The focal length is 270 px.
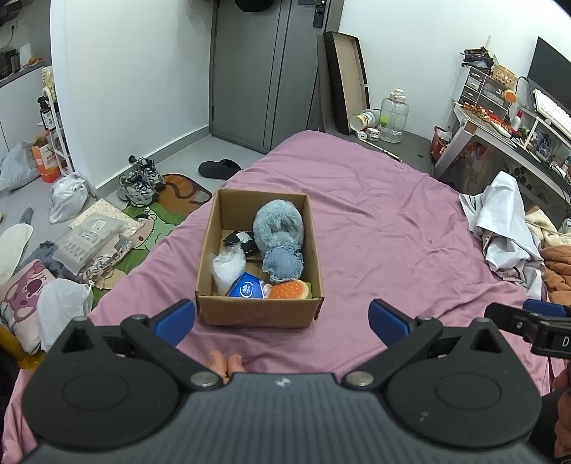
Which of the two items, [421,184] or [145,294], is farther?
[421,184]

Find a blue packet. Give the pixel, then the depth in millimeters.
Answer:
(245,287), 381 millimeters

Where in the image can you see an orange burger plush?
(288, 289)

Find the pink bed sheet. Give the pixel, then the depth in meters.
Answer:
(374, 231), 0.519 meters

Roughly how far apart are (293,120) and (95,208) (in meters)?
1.147

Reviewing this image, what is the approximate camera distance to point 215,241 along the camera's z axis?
412 millimetres

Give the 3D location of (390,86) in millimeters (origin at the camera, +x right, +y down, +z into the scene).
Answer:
(505, -704, 1018)

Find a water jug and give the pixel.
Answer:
(393,114)

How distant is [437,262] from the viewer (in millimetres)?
473

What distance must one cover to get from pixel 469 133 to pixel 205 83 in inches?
58.75

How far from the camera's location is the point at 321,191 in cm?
57.7

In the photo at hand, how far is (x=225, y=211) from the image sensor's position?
0.453 metres

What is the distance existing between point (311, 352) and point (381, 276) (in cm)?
19.3

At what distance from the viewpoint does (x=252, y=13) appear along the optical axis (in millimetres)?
1047

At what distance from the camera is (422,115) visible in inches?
40.14

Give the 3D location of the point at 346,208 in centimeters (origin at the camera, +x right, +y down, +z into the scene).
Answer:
(13.9, -6.4, 56.5)

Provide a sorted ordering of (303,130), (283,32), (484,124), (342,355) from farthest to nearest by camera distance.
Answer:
(303,130), (283,32), (484,124), (342,355)

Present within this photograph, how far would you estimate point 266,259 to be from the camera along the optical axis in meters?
0.388

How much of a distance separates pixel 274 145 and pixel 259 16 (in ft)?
2.627

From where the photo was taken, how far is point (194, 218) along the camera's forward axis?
49.1cm

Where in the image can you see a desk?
[506,142]

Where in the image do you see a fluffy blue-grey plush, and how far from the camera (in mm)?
[278,223], 398 mm

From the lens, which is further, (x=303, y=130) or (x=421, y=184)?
(x=303, y=130)
